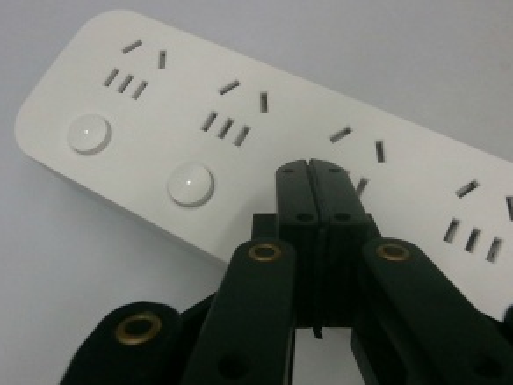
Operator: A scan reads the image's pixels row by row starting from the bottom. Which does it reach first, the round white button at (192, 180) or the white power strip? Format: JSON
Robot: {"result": "the round white button"}
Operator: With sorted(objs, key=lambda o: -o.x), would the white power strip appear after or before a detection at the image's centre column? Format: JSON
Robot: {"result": "after"}
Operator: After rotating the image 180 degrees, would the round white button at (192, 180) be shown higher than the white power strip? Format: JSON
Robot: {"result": "yes"}
